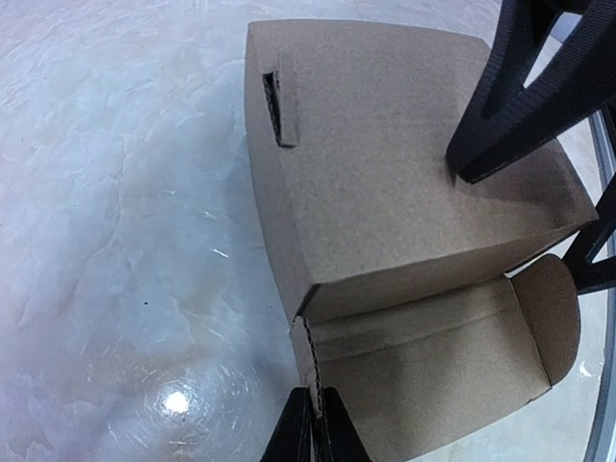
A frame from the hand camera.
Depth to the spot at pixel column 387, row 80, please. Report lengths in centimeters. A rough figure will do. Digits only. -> 10
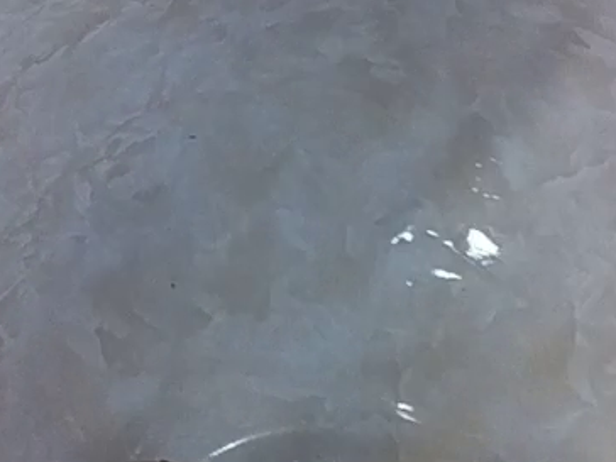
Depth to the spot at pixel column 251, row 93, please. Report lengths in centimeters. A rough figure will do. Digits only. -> 23
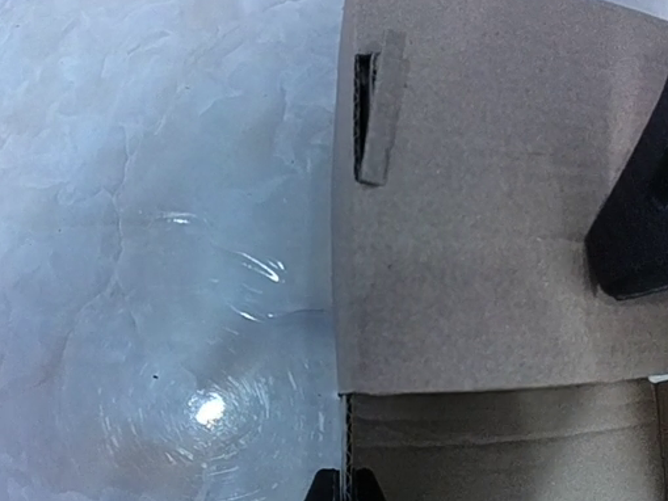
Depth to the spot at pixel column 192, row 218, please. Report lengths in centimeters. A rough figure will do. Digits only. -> 14
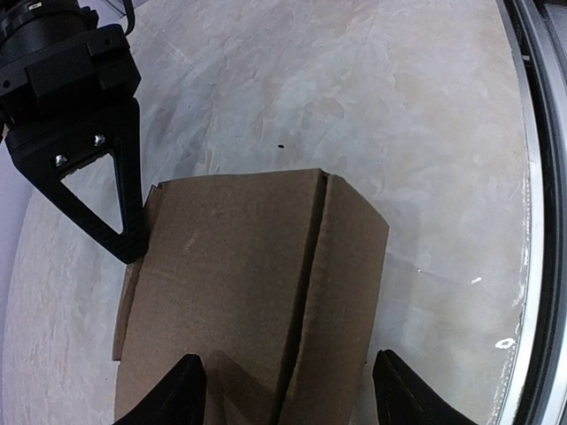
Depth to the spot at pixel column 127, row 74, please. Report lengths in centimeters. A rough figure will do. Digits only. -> 12
